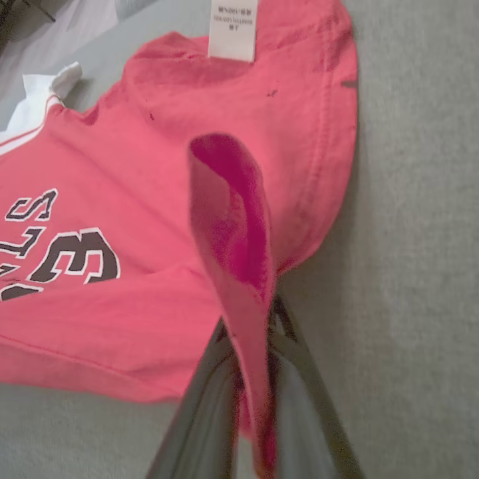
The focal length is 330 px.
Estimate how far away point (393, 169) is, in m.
0.140
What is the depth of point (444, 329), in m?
0.118
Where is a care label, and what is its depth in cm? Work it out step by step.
Location: (222, 25)
Endpoints: (209, 28), (254, 31)
Span in pixels = sqrt((254 - 209)^2 + (31 - 28)^2) = 45 px
Real span: about 2.6 cm
Distance from the camera = focal length * real span / span in pixels = 330 * 2.6 / 45 = 19.1 cm
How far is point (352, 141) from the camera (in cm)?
15.2
